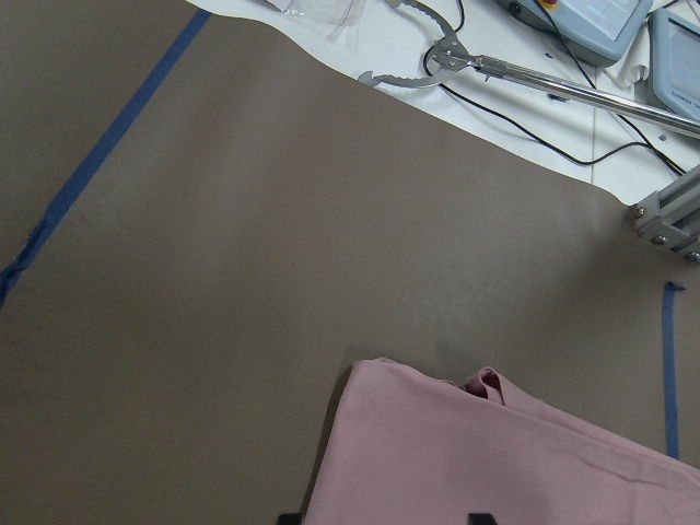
Estimate how far the surface at column 625, row 21 lies from the surface at column 575, row 420 in the physical scene. I need it in mm. Roughly is fine. Leave out the unit.
Answer: 626
Do you think the surface at column 676, row 486 or the surface at column 625, row 21 is closer to the camera?
Answer: surface at column 676, row 486
I'd like to know which is nearer the camera: the surface at column 205, row 36 or the surface at column 166, row 454.
Answer: surface at column 166, row 454
What is the distance between the camera and the surface at column 679, row 436 in mm? Roughly is fine. Leave out the unit.
Answer: 333
What's the range from the camera to the surface at column 20, row 33 in mm? Roughly is fine. Leave out the unit.
Answer: 316
The surface at column 575, row 420 is how far from the camera in mm? Roughly is fine. Leave out the unit.
Answer: 314
